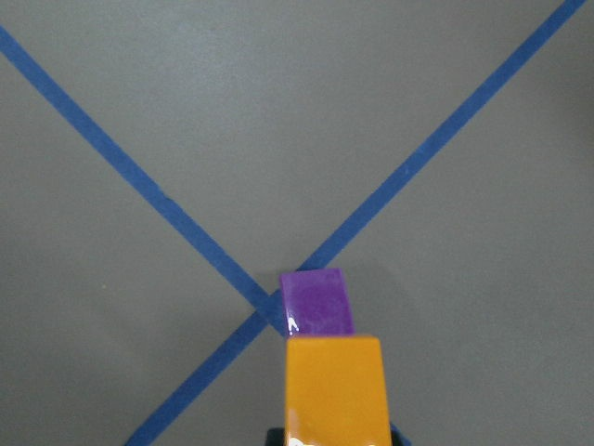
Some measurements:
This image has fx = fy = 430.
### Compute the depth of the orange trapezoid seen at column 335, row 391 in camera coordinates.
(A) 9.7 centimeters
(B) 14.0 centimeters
(B)

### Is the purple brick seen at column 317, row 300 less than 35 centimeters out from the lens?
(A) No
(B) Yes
(B)

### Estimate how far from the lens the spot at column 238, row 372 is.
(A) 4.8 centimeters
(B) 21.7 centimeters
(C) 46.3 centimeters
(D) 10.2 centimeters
(B)

